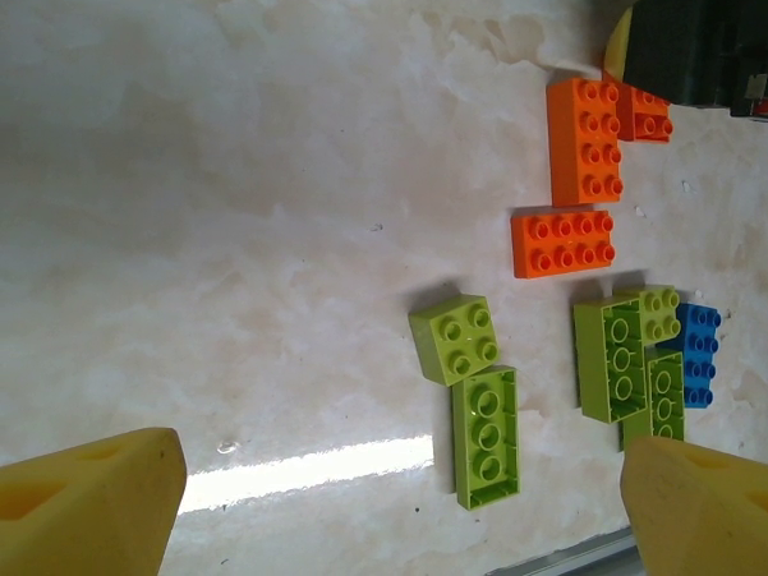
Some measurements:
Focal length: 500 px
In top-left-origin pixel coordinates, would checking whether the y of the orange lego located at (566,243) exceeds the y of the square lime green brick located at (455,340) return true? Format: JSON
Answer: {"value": "no"}
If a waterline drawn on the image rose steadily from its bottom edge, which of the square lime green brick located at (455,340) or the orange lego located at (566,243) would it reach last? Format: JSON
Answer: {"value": "the orange lego"}
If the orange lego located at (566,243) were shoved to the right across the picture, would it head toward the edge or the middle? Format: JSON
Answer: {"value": "the edge"}
